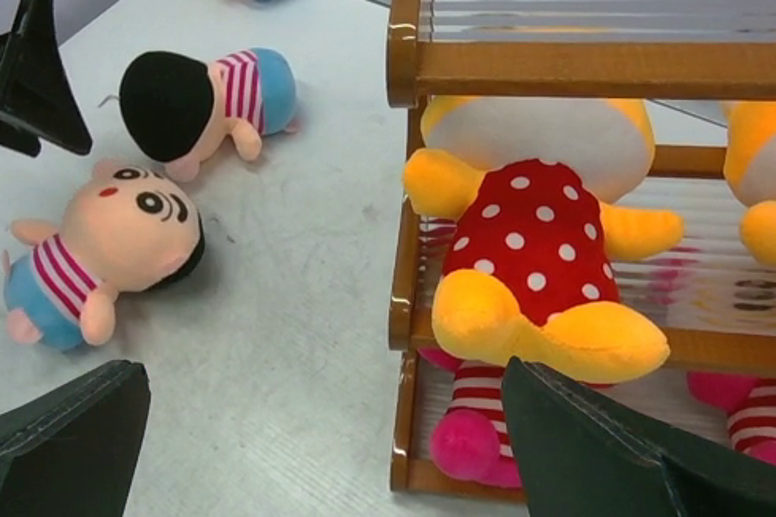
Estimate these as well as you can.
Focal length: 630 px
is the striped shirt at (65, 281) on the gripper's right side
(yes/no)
no
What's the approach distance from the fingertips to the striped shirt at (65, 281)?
approx. 23.4 centimeters
